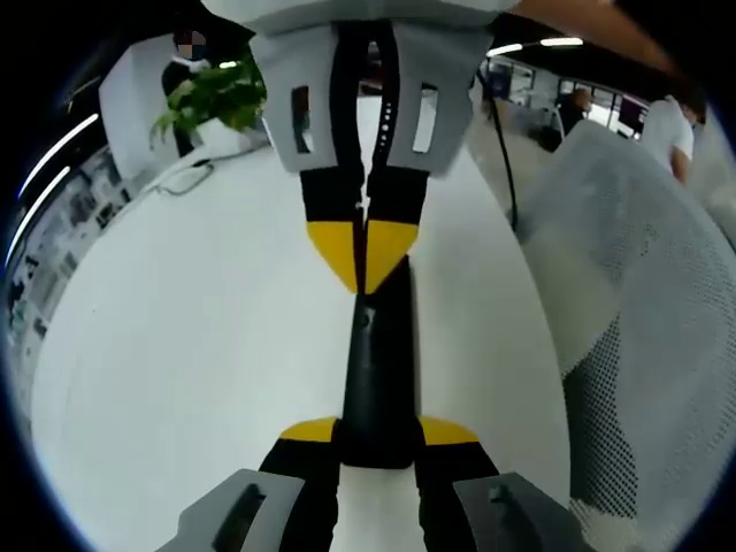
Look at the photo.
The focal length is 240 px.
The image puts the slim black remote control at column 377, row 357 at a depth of 5 inches.
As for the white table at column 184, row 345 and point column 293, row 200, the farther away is point column 293, row 200.
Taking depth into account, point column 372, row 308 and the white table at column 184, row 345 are 6 inches apart.
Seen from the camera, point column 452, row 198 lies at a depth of 10 inches.
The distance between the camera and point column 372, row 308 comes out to 6 inches.
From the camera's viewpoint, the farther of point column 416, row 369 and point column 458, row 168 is point column 458, row 168.
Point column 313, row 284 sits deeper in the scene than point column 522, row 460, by 3 inches.
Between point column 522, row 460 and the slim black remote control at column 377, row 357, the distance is 4 inches.
